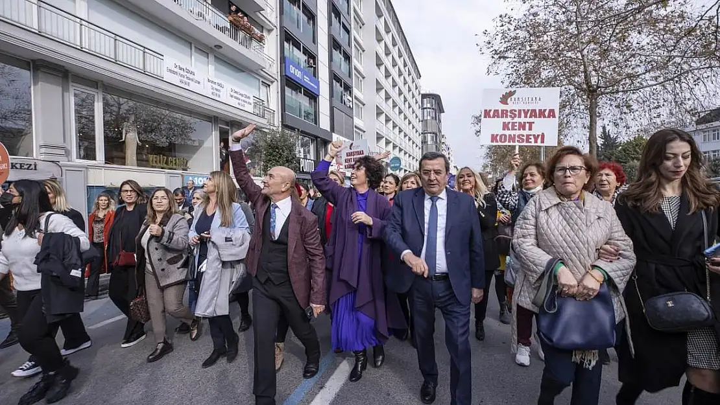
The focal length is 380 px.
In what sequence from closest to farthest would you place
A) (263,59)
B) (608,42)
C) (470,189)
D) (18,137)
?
(470,189), (608,42), (18,137), (263,59)

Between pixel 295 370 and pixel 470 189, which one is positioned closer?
pixel 295 370

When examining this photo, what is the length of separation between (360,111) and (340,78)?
7.35 meters

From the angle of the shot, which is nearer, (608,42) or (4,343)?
(4,343)

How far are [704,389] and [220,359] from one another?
3792mm

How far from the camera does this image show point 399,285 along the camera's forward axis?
311 centimetres

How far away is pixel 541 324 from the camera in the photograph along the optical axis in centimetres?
226

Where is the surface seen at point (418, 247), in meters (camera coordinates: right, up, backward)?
(0.44, -0.35, -2.90)

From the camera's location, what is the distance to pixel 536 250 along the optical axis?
7.57ft

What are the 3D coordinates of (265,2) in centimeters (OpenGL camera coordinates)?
(-496, 1053, -1995)

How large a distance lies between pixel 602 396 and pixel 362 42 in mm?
39787

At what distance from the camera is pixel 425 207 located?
9.84 ft

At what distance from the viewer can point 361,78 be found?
37.9m

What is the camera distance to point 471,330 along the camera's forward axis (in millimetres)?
4590

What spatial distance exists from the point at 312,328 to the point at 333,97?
27.2 meters

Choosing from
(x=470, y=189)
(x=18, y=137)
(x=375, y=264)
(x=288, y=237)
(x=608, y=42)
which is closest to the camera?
(x=288, y=237)

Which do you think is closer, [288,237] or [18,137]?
[288,237]

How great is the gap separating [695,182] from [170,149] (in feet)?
53.0

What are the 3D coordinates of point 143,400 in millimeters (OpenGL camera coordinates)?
(-1777, -1620, -3111)

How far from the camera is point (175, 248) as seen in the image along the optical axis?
4027 millimetres

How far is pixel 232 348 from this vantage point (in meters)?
3.89

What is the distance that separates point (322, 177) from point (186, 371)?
7.41 feet

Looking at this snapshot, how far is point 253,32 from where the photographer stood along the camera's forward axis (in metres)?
19.4
